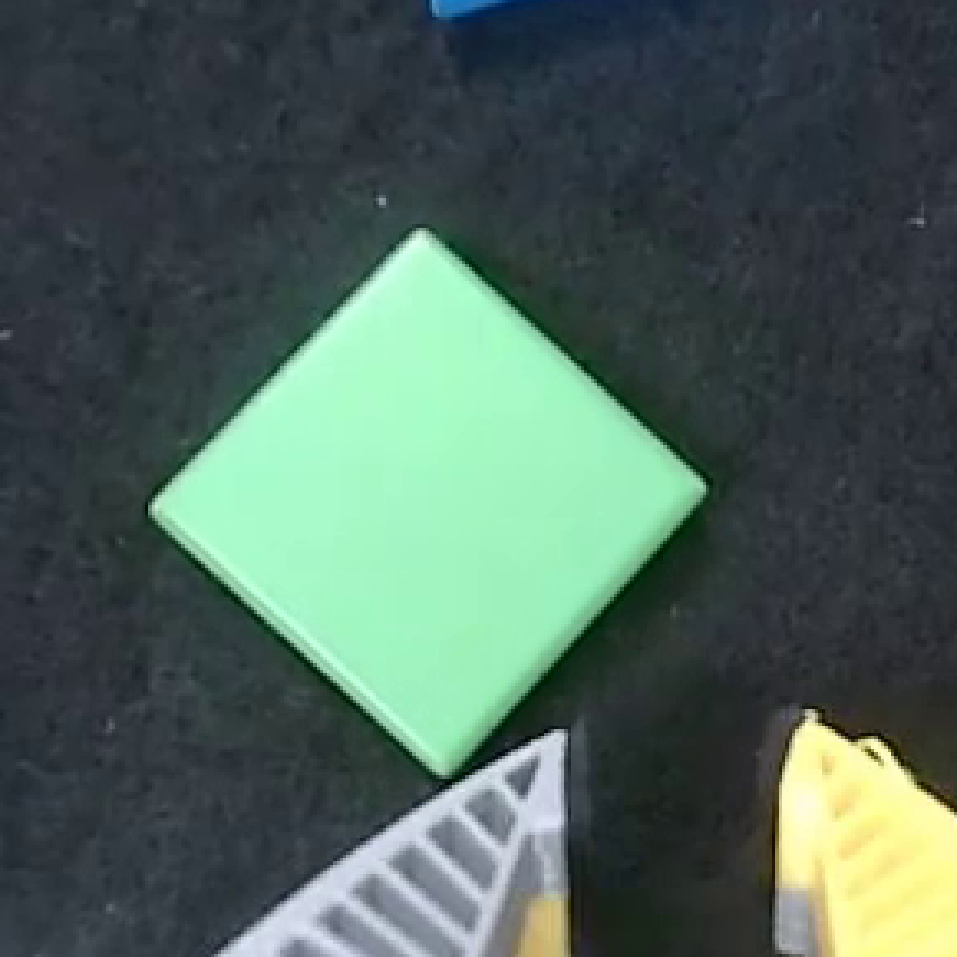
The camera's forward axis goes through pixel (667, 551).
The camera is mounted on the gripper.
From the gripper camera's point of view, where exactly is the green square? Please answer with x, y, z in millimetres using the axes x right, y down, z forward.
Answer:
-21, -4, 130
